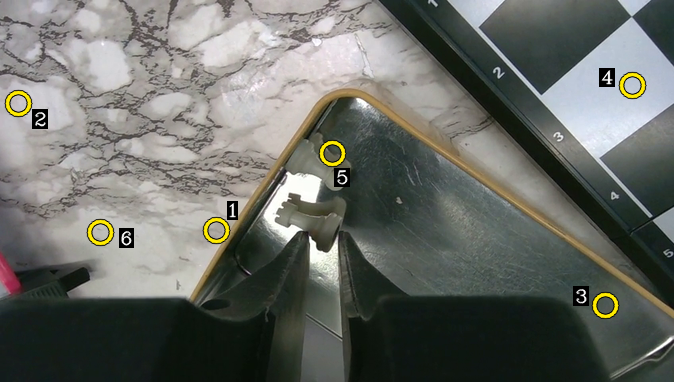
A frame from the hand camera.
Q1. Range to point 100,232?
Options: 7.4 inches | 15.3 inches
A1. 7.4 inches

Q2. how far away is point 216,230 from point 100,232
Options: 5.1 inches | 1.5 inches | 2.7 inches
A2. 2.7 inches

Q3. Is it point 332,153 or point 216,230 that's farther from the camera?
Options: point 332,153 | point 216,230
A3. point 216,230

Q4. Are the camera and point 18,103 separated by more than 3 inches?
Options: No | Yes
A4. Yes

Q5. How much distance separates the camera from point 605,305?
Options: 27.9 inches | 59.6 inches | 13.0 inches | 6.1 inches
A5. 6.1 inches

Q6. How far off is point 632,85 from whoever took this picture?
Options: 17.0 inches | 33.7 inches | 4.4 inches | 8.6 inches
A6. 4.4 inches

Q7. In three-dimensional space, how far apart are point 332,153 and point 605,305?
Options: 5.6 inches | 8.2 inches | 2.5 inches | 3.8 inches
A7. 5.6 inches

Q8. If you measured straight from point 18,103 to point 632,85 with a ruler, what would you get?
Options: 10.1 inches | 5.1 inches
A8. 10.1 inches

